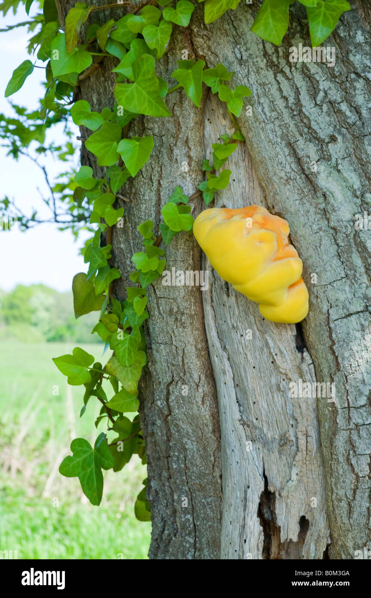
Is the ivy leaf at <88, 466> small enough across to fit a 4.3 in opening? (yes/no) Yes.
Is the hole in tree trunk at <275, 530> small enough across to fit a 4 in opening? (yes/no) Yes.
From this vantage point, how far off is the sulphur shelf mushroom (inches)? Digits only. 23.8
